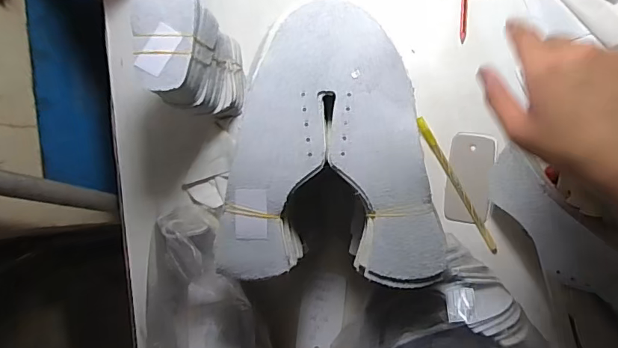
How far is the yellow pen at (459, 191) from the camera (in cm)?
53.8
